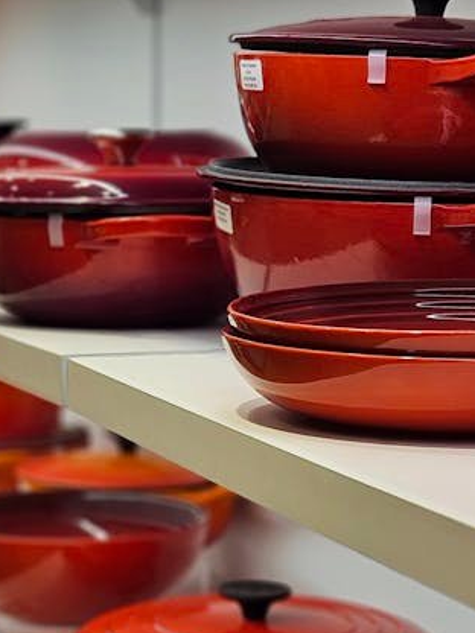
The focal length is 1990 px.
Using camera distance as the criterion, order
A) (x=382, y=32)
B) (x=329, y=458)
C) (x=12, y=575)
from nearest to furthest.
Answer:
(x=329, y=458) → (x=382, y=32) → (x=12, y=575)

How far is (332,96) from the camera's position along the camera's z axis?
3.68 ft

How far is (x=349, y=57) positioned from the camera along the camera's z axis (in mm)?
1108

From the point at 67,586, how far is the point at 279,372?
0.87 meters

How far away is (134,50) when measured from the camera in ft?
7.81

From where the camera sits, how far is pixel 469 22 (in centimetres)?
117

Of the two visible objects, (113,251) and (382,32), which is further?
(113,251)

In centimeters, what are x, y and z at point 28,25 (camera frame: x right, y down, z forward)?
(-30, -41, 284)

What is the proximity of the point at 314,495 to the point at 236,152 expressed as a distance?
2.96 feet

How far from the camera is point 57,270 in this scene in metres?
1.44

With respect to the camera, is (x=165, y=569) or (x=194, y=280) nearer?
(x=194, y=280)

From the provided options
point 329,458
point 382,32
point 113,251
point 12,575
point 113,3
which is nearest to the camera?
point 329,458

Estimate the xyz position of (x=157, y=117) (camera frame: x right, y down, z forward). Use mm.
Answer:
(-93, -229, 2311)

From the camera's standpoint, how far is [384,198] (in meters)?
1.08

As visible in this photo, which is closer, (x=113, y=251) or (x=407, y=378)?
(x=407, y=378)

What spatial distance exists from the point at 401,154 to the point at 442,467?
0.27 m

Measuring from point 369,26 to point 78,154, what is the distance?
2.26 feet

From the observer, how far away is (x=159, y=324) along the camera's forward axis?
147 cm

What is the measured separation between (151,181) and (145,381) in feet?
1.01

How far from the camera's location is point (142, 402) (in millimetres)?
1144

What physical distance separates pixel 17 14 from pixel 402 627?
5.23 ft

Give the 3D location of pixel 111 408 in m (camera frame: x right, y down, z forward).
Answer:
(-0.08, 0.06, 1.20)

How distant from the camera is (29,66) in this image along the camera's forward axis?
2839mm
